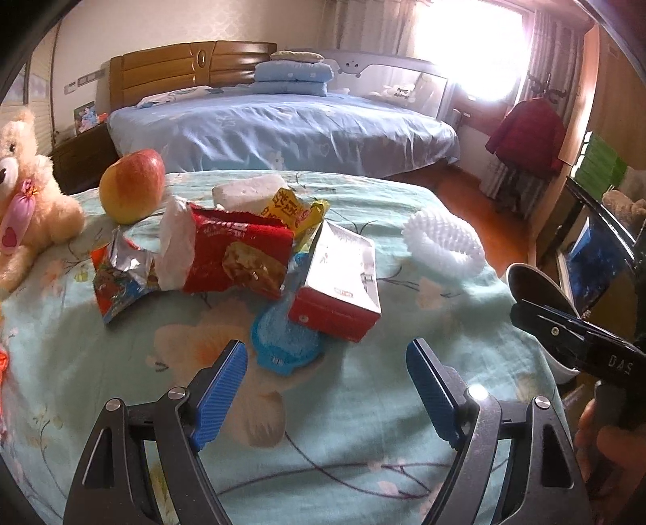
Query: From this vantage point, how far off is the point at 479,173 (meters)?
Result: 1.984 meters
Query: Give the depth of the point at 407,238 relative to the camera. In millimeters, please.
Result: 221 millimeters
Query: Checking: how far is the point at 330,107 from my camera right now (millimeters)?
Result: 604 millimeters
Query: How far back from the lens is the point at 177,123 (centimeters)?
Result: 36.2 centimeters
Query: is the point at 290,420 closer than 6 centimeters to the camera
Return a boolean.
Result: false
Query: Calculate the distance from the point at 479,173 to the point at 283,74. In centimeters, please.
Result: 198.4 centimeters
